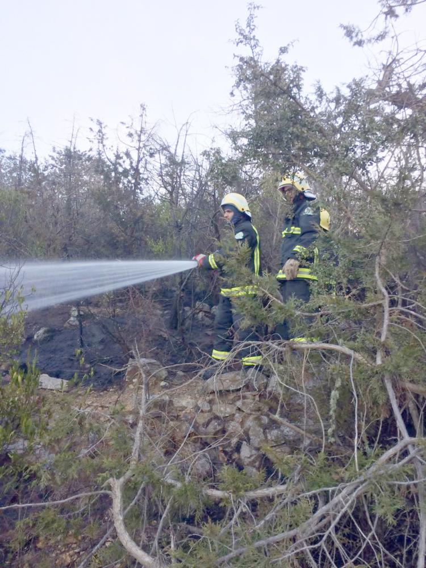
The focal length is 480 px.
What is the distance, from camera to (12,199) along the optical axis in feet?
19.0

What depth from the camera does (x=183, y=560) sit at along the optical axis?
7.44ft

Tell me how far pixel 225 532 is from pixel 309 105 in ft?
12.5

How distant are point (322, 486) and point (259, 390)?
1527mm

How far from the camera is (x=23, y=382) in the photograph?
335 centimetres

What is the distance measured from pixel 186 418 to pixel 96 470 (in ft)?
3.26

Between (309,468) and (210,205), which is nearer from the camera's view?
(309,468)

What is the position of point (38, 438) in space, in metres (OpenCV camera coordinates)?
(-1.20, 1.07, 3.33)

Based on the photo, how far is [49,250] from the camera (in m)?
5.59

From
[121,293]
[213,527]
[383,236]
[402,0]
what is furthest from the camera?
[121,293]

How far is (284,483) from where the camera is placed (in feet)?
9.96

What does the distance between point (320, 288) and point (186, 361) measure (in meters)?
2.47

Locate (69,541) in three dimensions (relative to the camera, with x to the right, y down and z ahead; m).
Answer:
(-0.98, 1.76, 3.29)

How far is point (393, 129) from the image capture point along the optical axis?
4.05 meters

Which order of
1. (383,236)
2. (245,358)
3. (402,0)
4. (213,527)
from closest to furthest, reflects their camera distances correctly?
(213,527) < (383,236) < (245,358) < (402,0)

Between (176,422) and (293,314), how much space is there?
1.51 m

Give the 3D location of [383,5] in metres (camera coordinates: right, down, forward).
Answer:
(1.67, -2.73, 4.72)

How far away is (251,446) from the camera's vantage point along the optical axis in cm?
375

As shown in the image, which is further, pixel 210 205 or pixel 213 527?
pixel 210 205

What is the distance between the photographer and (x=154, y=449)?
334 cm

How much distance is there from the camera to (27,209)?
19.1ft

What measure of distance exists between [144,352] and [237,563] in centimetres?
270

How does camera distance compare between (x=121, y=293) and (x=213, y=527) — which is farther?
(x=121, y=293)
